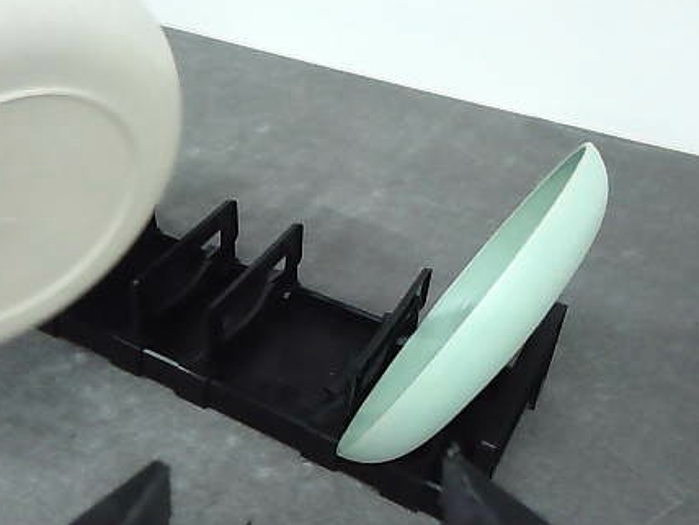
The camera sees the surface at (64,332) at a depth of 48.6 cm.
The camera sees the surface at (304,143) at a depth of 70.3 cm.
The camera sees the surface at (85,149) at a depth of 33.1 cm.
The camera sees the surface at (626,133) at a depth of 73.3 cm.
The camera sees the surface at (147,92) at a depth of 34.2 cm.
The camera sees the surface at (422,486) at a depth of 39.1 cm.
